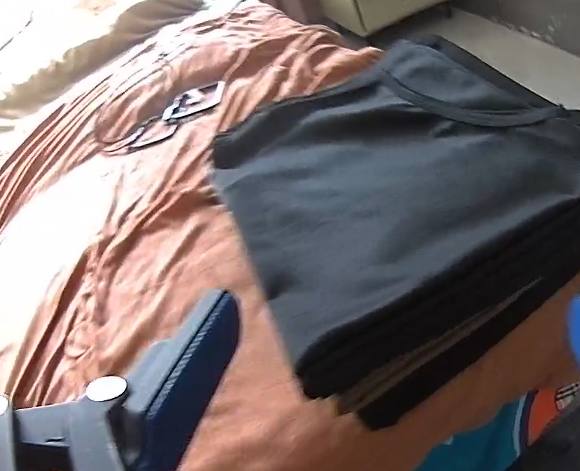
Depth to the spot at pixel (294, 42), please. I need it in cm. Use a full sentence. By my estimate, the spot at pixel (294, 42) is 72.6 cm from the camera.
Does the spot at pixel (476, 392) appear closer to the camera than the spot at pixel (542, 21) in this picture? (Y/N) Y.
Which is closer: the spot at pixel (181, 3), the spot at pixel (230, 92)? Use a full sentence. Of the two, the spot at pixel (181, 3) and the spot at pixel (230, 92), the one nearest the camera is the spot at pixel (230, 92).
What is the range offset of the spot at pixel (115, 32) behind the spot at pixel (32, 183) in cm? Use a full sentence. The distance from the camera to the spot at pixel (115, 32) minus the distance to the spot at pixel (32, 183) comes out to 35.0 cm.
